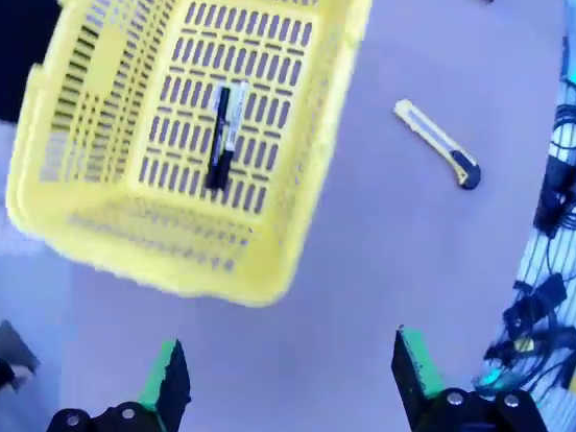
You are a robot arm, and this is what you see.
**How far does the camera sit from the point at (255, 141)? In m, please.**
About 0.444 m

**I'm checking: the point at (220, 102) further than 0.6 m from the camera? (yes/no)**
No

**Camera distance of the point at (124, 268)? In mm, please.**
About 267 mm

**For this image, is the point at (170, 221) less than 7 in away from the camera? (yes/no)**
No

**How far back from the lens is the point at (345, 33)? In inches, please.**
About 9.8 in

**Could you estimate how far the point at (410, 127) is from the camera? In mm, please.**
About 440 mm

